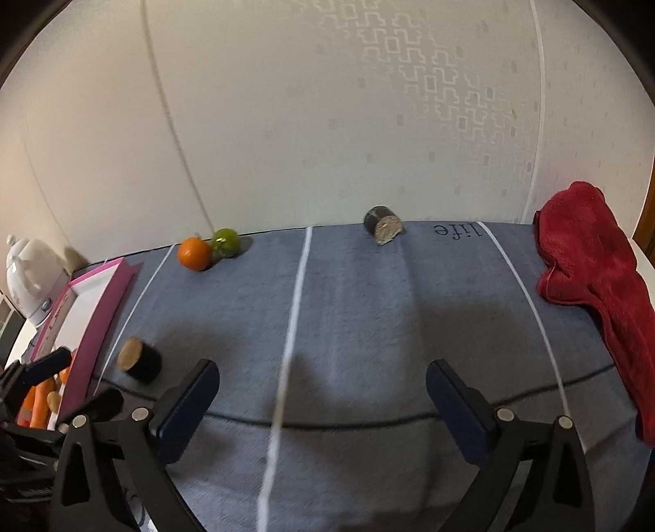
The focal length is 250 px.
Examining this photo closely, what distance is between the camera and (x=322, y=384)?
157 millimetres

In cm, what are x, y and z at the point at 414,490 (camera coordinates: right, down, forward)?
(4.9, 10.9, 9.5)

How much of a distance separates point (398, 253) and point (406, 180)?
8.0 cm

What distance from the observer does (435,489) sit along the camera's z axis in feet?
0.304

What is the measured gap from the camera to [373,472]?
4.30 inches

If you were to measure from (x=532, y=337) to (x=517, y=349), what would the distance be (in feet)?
0.064

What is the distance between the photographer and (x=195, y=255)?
246 millimetres

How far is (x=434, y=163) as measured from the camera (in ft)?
0.709

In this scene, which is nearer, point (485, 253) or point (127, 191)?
point (485, 253)

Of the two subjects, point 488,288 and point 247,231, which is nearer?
point 488,288

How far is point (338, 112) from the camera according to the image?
0.627 ft

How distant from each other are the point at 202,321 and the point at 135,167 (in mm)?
226

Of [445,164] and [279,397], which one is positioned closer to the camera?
[279,397]

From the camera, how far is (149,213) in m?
0.281

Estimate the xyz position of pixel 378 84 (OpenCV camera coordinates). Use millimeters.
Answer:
(49, -179, 167)

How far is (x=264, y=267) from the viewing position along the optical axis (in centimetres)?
25.4

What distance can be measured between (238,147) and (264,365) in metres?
0.211
